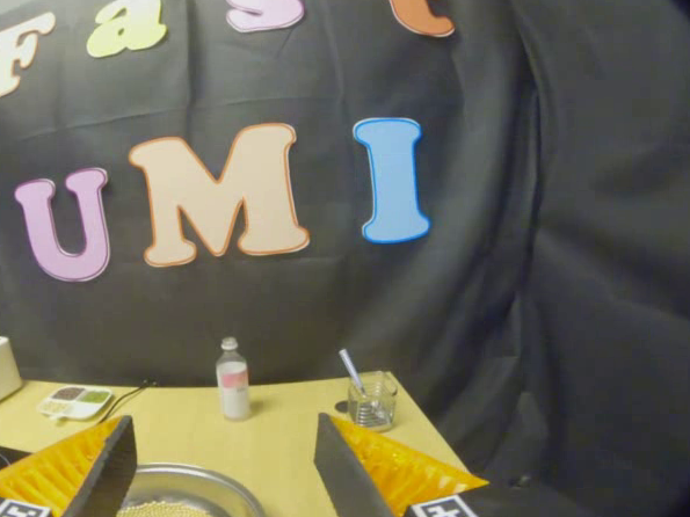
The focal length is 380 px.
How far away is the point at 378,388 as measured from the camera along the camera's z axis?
2.163 ft

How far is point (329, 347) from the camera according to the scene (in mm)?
868

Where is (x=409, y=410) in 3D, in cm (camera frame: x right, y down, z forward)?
(15.6, 35.0, 71.1)

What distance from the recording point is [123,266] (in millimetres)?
733

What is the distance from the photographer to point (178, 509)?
13.82 inches

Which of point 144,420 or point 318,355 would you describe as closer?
point 144,420

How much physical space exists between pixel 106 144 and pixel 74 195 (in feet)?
0.530

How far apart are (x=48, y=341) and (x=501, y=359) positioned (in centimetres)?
122.4

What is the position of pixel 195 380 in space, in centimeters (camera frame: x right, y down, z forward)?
(-35.0, 34.6, 80.5)

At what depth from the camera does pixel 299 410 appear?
711 millimetres

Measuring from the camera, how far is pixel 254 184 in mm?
776

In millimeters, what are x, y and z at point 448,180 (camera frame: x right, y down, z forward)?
(262, -210, 867)

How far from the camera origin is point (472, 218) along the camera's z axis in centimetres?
87.3

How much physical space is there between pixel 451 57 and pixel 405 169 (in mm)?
400

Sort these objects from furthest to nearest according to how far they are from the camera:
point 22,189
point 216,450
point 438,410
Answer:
point 438,410 → point 22,189 → point 216,450

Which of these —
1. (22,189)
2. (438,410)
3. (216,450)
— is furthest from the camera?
(438,410)

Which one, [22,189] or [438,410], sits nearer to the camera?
[22,189]

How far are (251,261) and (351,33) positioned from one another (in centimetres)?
69.7

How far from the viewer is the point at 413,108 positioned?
828 millimetres

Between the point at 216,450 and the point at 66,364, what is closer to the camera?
the point at 216,450

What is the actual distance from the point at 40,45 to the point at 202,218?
2.582 feet

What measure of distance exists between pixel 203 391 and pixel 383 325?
1.511ft

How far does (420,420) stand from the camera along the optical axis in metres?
0.676
